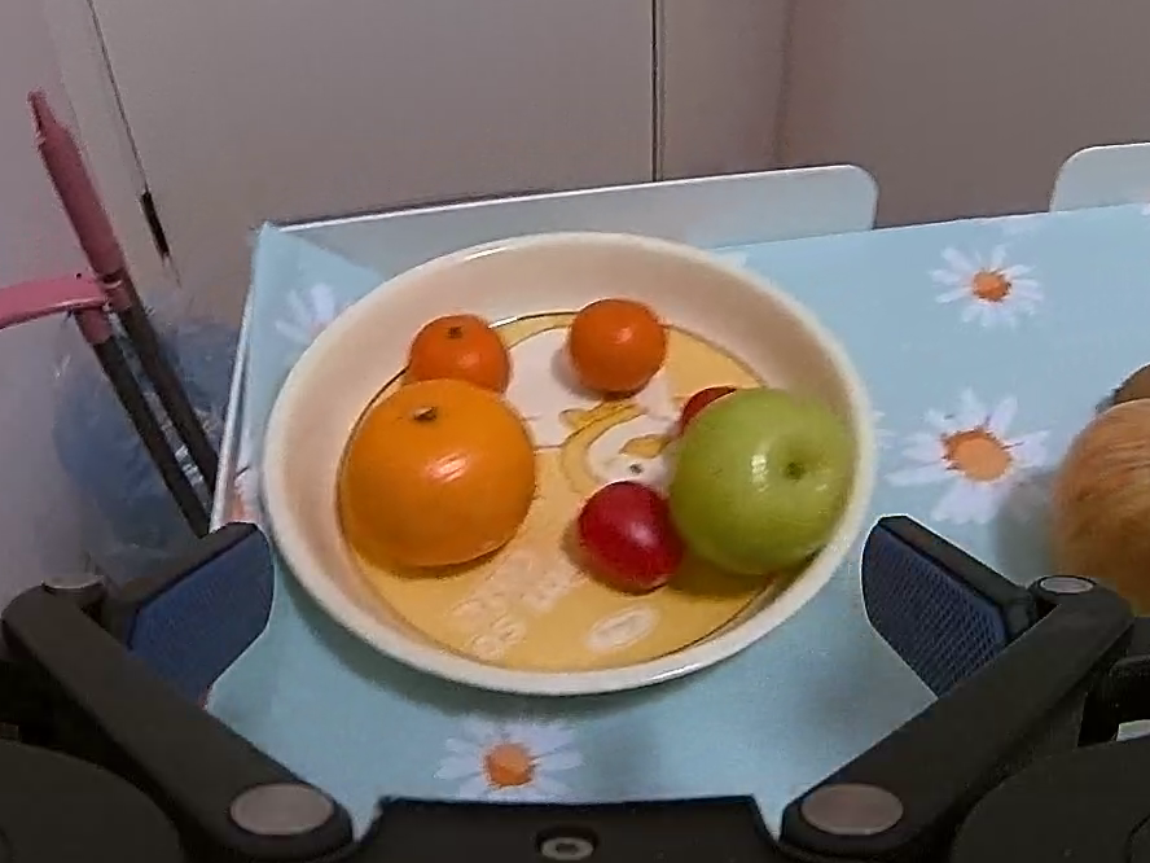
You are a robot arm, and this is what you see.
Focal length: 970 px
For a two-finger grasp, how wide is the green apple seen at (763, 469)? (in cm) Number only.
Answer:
5.1
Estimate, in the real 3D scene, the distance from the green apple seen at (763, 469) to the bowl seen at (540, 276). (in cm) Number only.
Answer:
15.5
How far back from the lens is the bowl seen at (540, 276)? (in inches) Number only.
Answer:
15.3
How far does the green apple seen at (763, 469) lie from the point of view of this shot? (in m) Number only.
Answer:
0.259
